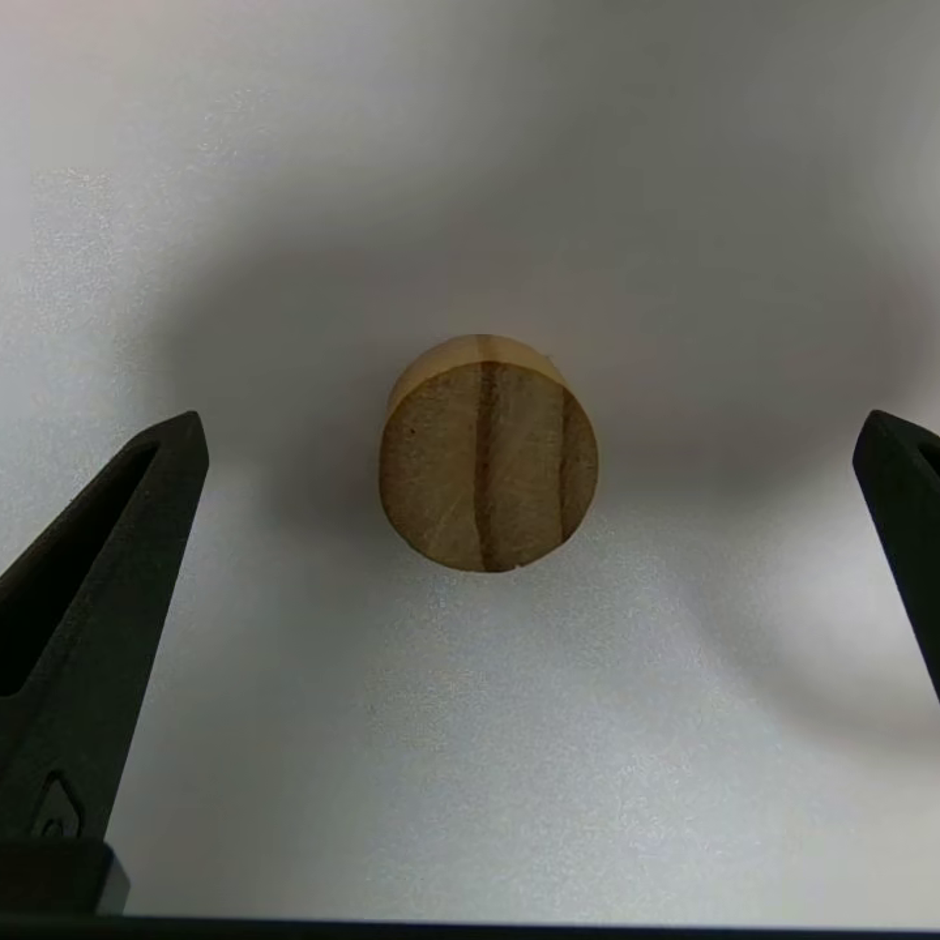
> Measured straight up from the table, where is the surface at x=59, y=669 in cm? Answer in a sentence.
Its height is 6.8cm.
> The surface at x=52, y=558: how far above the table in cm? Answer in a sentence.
Its height is 5.4cm.
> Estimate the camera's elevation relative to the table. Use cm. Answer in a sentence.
It's 13.7cm up.
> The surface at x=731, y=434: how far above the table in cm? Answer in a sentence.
Its height is 0.0cm.
